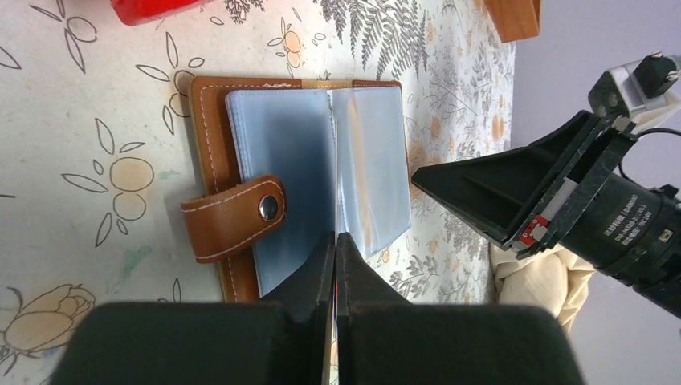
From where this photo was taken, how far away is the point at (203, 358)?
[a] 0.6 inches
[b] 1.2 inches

[b]

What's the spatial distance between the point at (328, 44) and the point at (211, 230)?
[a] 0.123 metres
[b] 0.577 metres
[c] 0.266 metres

[a]

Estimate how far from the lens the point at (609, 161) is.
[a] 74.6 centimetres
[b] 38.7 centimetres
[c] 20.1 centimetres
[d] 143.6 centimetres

[c]

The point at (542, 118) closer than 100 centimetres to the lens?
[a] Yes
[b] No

[a]

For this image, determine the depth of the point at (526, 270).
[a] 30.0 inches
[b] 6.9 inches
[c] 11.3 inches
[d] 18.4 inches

[d]

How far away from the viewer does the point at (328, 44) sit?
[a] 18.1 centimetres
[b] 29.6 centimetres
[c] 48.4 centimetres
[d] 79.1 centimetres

[a]

